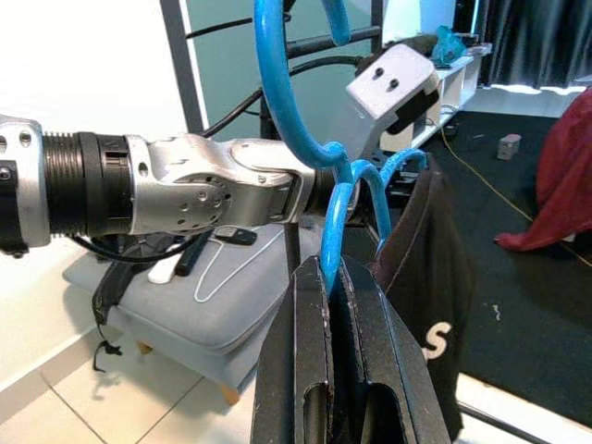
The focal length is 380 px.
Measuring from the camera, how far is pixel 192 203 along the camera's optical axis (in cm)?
21.8

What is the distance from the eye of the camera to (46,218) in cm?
18.3

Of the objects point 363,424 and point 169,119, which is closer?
point 363,424

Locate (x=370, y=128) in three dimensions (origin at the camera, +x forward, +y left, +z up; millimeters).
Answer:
(237, -47, 57)

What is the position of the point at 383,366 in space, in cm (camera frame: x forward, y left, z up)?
(6.6, -1.5, -2.6)

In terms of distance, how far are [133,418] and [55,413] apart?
207 mm

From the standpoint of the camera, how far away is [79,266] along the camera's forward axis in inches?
36.80

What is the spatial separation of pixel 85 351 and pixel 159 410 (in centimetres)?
29.3

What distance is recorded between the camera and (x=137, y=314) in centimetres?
82.7

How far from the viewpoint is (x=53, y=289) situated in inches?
38.63

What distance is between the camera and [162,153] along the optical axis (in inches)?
8.24

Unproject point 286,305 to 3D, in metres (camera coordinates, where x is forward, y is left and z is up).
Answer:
(0.082, 0.002, -0.019)

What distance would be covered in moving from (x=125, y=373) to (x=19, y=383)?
245 mm

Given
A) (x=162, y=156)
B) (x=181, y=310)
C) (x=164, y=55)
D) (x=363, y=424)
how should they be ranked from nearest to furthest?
(x=363, y=424), (x=162, y=156), (x=181, y=310), (x=164, y=55)

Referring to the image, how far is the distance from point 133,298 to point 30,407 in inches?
18.62

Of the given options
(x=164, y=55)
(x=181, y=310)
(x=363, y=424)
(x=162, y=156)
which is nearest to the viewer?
(x=363, y=424)

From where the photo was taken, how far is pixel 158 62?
1.064 meters

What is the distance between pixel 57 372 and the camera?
102.3 centimetres

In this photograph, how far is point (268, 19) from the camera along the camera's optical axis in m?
0.069

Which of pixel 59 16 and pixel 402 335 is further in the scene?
pixel 59 16

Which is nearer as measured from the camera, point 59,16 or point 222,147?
point 222,147

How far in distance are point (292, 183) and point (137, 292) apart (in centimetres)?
71.6

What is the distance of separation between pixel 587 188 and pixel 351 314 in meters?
1.367
